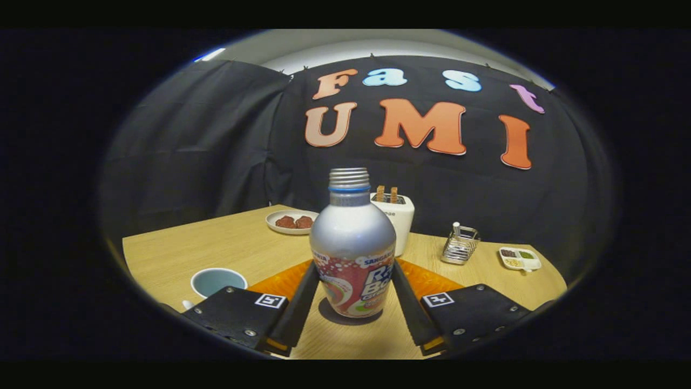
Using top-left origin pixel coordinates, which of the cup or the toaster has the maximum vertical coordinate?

the cup

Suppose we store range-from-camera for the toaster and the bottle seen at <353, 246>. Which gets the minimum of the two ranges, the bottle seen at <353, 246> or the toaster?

the bottle

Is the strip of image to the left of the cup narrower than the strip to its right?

yes

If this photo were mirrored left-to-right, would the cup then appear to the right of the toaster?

yes

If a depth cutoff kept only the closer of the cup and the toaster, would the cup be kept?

yes

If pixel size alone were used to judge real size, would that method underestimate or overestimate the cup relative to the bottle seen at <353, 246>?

underestimate

